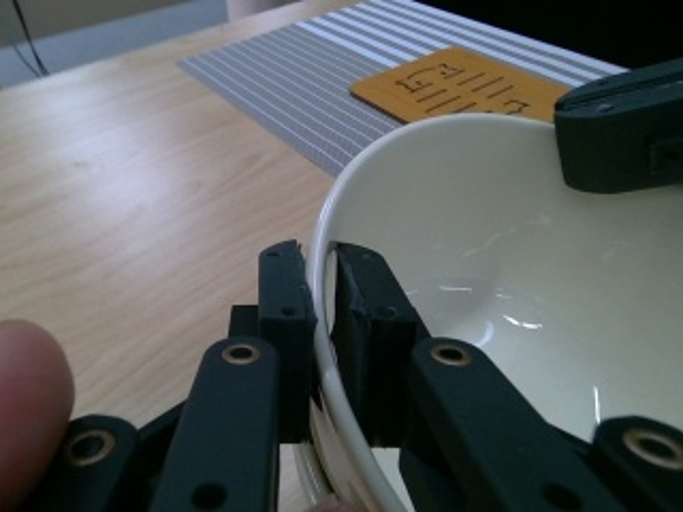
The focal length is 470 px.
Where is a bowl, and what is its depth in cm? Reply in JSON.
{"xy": [570, 278], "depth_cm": 16.4}
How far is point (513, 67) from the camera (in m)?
0.418
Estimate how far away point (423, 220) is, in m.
0.160
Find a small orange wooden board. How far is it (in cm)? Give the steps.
Location: (451, 82)
Endpoints: (355, 84), (558, 84)
Size in the image = 558 - 355 = 203 px
True size ≈ 16.8 cm
Depth = focal length * true size / size in the image = 470 * 16.8 / 203 = 38.9 cm
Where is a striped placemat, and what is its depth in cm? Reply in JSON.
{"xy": [284, 73], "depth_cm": 42.7}
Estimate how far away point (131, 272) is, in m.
0.263
